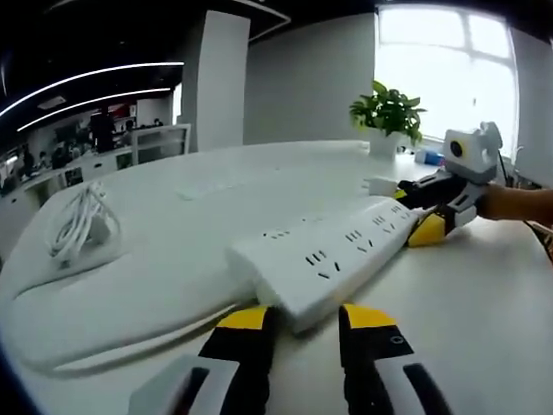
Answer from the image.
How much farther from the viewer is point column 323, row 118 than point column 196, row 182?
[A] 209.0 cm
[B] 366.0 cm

A

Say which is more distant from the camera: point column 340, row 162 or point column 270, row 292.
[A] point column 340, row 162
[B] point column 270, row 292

A

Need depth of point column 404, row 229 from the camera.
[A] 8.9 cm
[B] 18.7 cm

B

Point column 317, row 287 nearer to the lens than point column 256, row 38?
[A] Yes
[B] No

A

